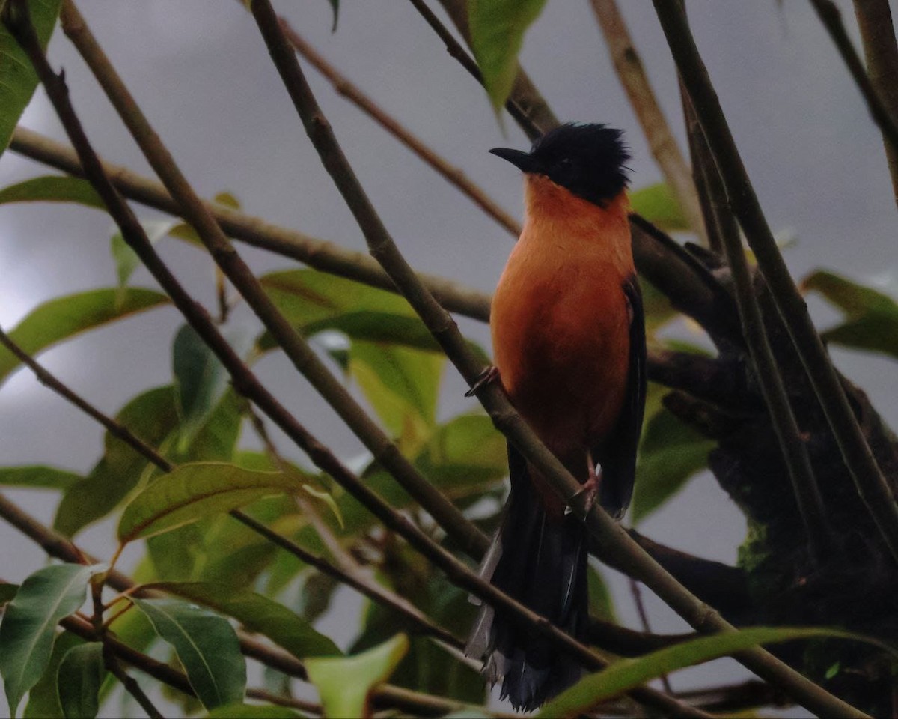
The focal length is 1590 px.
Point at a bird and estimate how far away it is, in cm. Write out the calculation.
Position in the image: (560, 392)
Endpoints: (533, 707), (592, 123)
Apparent size = sqrt((592 - 533)^2 + (707 - 123)^2) = 587 px
Physical size ≈ 20.5 cm
Distance from the camera = focal length * physical size / apparent size = 1590 * 20.5 / 587 = 55.5 cm
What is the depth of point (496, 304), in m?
0.546
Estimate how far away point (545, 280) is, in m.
0.548
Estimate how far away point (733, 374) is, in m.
0.539
